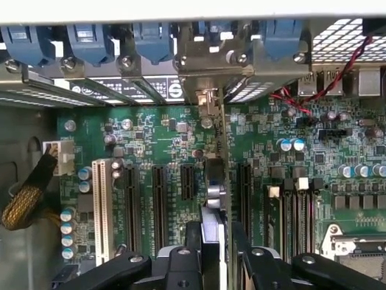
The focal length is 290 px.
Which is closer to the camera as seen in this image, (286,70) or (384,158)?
(286,70)

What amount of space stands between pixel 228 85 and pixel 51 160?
0.11 meters

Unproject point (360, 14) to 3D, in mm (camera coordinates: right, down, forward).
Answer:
(36, -28, 61)

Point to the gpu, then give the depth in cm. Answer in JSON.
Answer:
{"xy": [213, 219], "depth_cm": 14.3}

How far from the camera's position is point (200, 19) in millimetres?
62

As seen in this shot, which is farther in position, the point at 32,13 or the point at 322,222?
the point at 322,222

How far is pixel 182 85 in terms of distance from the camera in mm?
129

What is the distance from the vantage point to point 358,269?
0.21 meters

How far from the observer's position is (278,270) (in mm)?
92

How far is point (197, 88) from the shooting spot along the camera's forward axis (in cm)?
13.6

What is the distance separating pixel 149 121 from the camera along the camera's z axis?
0.696ft

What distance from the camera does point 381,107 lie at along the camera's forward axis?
0.19m

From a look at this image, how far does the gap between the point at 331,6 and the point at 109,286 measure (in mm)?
95

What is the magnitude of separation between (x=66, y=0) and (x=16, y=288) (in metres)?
0.18

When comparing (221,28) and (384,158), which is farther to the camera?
(384,158)

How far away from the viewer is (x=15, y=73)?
10.2 centimetres

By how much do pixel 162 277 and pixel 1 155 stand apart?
4.90 inches

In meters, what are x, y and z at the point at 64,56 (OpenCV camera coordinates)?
(-0.045, -0.031, 0.101)
